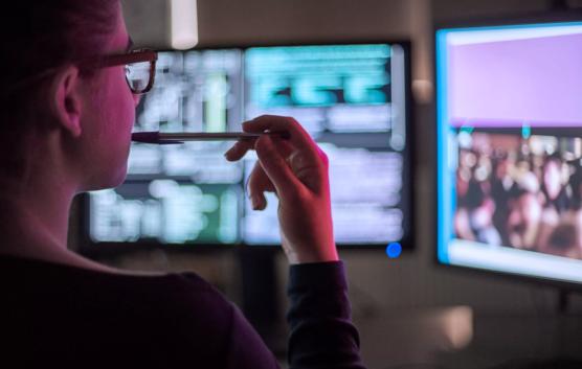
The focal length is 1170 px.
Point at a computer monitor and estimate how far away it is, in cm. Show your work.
Pixel: (237, 95)
Opposite edges: (86, 199), (409, 111)
Apparent size = √((409 - 86)² + (199 - 111)²) = 335 px
Real size ≈ 46.0 cm
Depth = focal length × real size / apparent size = 1170 × 46.0 / 335 = 160.7 cm
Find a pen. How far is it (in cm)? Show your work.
Pixel: (198, 137)
Opposite edges: (131, 137), (288, 135)
Apparent size = √((288 - 131)² + (137 - 135)²) = 157 px
Real size ≈ 15.8 cm
Depth = focal length × real size / apparent size = 1170 × 15.8 / 157 = 117.7 cm
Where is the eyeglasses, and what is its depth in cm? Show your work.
Pixel: (133, 68)
Opposite edges: (84, 63), (155, 73)
Apparent size = √((155 - 84)² + (73 - 63)²) = 72 px
Real size ≈ 6.8 cm
Depth = focal length × real size / apparent size = 1170 × 6.8 / 72 = 110.5 cm
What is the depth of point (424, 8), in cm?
173.0
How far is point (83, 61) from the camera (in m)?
0.98
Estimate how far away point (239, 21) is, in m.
1.79
